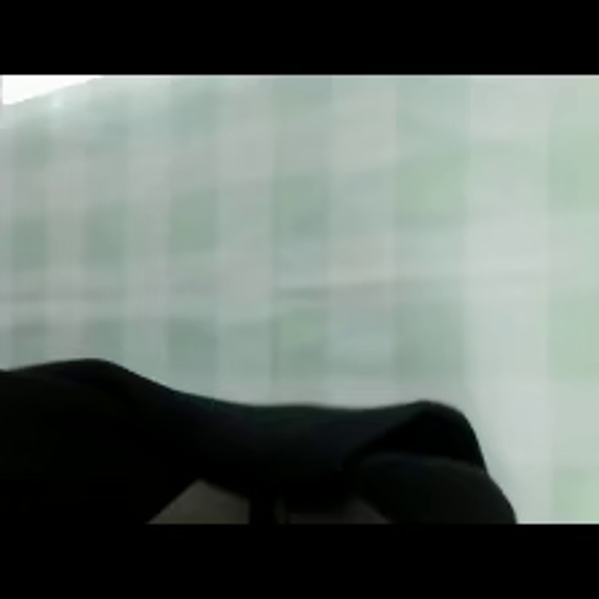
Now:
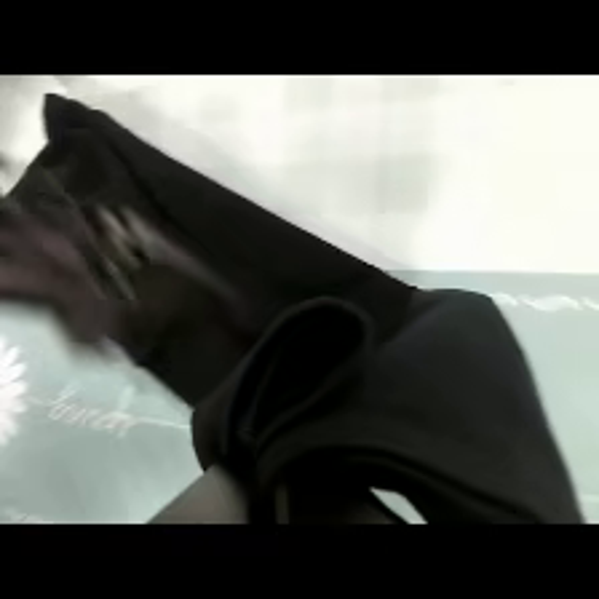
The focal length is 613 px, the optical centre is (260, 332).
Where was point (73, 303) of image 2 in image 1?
out of view
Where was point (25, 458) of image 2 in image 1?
out of view
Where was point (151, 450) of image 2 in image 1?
out of view
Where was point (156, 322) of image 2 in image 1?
out of view
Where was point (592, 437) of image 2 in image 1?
out of view
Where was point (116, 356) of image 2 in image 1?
out of view
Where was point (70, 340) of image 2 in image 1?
out of view
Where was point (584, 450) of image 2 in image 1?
out of view
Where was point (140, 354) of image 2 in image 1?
out of view
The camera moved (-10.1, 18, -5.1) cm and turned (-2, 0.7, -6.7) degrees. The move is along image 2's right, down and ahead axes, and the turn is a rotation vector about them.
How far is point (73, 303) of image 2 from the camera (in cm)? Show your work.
In image 1: out of view, so can't triangulate
Estimated depth ≈ 57.1 cm
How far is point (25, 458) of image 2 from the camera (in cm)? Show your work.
In image 1: out of view, so can't triangulate
Estimated depth ≈ 59.9 cm
